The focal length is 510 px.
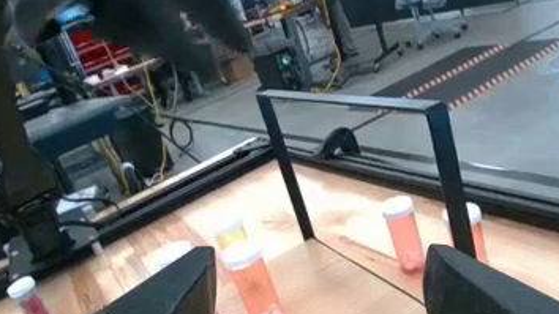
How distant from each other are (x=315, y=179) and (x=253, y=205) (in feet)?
0.313

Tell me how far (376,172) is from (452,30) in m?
4.396

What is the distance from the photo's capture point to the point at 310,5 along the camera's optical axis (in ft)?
15.169

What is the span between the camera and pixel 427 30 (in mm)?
4756

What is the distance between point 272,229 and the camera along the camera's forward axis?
622 mm

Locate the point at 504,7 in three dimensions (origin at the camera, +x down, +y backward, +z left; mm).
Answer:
(-1327, -4589, -1994)

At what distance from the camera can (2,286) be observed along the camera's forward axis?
2.203 ft

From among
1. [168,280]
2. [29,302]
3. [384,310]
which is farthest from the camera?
[29,302]

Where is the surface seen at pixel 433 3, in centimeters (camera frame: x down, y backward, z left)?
(-138.0, -467.8, -138.8)

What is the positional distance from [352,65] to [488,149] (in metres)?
2.364

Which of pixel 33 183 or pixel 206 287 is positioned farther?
pixel 33 183

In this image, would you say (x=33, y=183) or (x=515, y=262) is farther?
(x=33, y=183)

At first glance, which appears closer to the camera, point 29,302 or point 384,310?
point 384,310

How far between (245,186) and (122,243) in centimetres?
20.2

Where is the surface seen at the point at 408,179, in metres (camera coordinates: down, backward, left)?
(0.027, -0.603, -0.152)

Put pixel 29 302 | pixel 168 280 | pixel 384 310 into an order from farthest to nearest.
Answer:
pixel 29 302, pixel 384 310, pixel 168 280

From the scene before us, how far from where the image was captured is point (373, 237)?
0.524 meters

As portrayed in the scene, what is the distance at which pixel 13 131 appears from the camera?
59.1 cm

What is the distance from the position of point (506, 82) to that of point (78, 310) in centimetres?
311.6

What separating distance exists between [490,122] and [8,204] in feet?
8.500

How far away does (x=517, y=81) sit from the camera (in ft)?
10.222

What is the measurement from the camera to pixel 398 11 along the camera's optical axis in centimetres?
481.8

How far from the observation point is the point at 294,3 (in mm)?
4635
